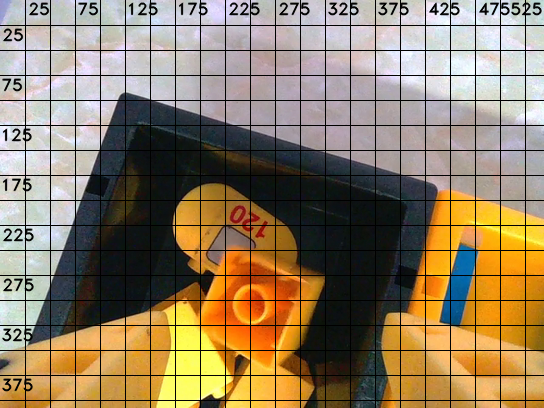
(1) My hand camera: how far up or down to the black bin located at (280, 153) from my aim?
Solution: I'd say 3.0 cm up.
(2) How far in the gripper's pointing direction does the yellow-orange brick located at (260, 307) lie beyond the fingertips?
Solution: 2.5 cm or so.
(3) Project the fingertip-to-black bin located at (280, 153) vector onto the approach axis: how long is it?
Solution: About 4.4 cm.
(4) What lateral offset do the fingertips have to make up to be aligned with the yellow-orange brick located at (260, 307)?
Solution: Roughly 0.6 cm to the left.
